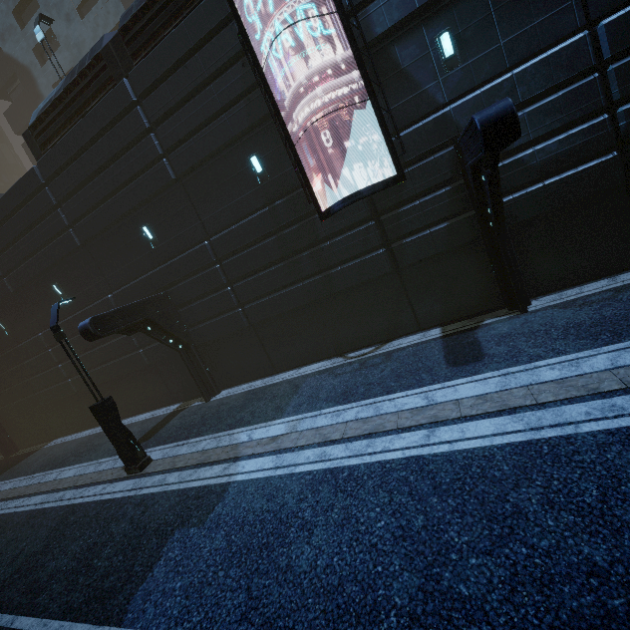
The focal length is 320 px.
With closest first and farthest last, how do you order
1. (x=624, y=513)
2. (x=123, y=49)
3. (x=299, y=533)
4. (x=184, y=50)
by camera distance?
(x=624, y=513)
(x=299, y=533)
(x=184, y=50)
(x=123, y=49)

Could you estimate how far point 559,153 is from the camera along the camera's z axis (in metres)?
8.15

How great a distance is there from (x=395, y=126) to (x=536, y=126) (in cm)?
351

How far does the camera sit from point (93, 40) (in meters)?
25.5

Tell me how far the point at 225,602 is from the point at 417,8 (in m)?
12.9

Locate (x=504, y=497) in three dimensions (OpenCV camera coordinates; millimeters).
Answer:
(2501, 2412, 4204)

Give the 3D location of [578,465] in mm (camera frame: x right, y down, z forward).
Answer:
(3466, 1974, 4201)

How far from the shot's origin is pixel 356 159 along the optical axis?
9779mm

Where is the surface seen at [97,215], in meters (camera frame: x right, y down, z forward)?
(-8.97, -4.08, 13.12)

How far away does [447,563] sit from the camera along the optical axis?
376cm

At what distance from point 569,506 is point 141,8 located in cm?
1637

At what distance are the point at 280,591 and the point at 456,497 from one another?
2.72 m

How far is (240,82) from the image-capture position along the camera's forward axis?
9.85 m

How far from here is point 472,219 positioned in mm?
9182

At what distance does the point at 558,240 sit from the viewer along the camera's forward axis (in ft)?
29.2

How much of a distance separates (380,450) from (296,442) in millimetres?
2295

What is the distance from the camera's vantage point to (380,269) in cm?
1040

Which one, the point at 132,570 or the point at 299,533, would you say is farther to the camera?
the point at 132,570

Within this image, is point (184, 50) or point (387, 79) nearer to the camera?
point (387, 79)

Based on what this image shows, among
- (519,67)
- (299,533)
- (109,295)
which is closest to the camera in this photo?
(299,533)

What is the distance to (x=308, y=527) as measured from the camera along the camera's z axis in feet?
16.7

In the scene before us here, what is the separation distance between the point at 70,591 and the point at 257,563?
14.0ft

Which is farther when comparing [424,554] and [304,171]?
[304,171]
